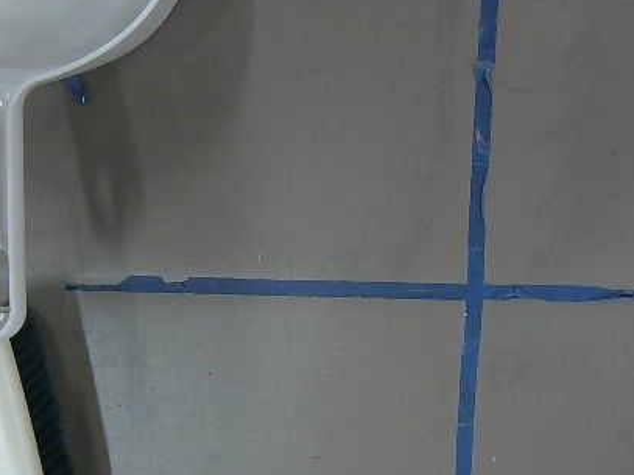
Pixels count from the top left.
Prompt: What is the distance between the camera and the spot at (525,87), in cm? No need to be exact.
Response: 42 centimeters

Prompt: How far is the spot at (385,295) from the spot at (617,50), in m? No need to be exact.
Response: 0.19 meters

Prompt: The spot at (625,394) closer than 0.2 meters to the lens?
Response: no

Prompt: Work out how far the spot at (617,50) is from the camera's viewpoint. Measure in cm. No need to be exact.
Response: 42 centimeters

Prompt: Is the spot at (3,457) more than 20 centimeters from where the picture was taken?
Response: yes

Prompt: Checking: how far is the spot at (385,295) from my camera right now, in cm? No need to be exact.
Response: 44 centimeters

